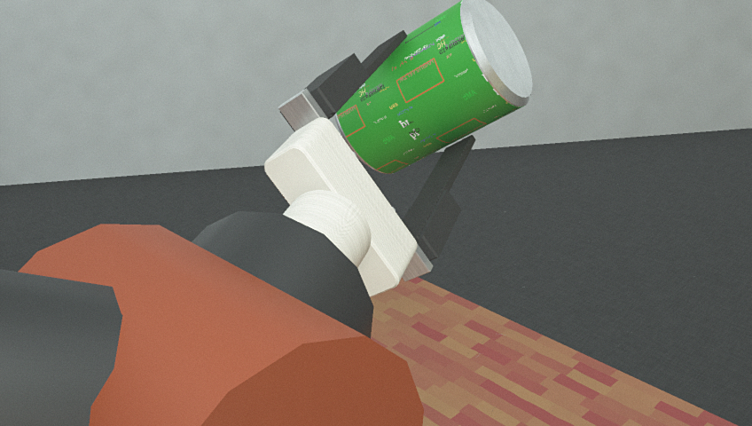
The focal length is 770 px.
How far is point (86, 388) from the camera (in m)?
0.202
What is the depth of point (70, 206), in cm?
261.9
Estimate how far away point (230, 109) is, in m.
2.679
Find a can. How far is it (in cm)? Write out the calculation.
Pixel: (437, 88)
Edges: (405, 39), (457, 140)
Size in pixels = sqrt((457 - 405)^2 + (140 - 39)^2) = 114 px
Actual size: about 6.9 cm
Depth = focal length * actual size / size in pixels = 770 * 6.9 / 114 = 46.6 cm
